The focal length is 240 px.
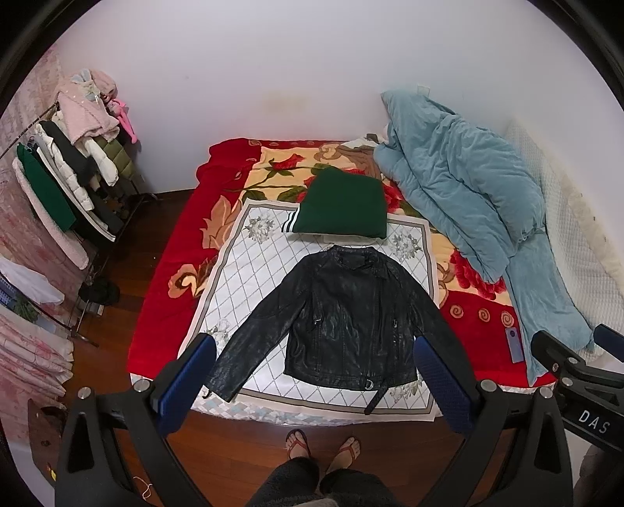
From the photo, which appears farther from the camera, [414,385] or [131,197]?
[131,197]

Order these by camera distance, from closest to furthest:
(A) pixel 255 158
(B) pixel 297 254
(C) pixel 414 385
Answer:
(C) pixel 414 385 < (B) pixel 297 254 < (A) pixel 255 158

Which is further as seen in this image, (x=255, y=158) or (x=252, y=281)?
(x=255, y=158)

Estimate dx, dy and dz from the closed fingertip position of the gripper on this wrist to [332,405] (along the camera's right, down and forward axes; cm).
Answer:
(5.8, 37.9, 48.9)

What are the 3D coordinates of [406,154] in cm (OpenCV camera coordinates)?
(46.5, -55.2, 105.0)

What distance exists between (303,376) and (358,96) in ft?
4.75

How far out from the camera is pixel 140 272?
4.759ft

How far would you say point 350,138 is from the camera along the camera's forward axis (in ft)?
4.63

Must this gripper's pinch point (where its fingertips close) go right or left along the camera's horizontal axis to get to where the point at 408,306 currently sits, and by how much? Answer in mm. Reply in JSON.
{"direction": "right", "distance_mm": 328}

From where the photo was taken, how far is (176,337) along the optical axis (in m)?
0.73

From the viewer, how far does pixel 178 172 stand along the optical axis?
5.496 feet

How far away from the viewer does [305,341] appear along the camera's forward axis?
2.354 ft

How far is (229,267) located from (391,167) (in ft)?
3.01

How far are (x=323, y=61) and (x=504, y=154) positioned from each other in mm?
1039

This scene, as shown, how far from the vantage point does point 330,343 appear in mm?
713

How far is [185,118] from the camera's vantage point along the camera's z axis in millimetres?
1261

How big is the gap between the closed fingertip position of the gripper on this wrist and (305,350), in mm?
612

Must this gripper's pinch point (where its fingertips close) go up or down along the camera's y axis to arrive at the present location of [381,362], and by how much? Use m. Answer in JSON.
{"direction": "down", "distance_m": 0.263}

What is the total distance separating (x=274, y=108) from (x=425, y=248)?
3.913 feet

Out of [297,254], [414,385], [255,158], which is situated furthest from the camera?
[255,158]

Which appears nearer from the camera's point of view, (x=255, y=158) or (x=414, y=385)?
(x=414, y=385)

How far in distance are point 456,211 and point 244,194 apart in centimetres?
100.2

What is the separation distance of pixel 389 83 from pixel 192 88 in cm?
121.6

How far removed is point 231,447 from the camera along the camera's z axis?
86.2cm

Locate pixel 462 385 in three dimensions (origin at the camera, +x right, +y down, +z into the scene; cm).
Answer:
(5.4, 4.4, 6.7)

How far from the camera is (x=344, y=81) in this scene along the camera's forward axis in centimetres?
108.1

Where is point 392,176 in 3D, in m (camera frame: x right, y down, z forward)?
(0.406, -0.451, 1.122)
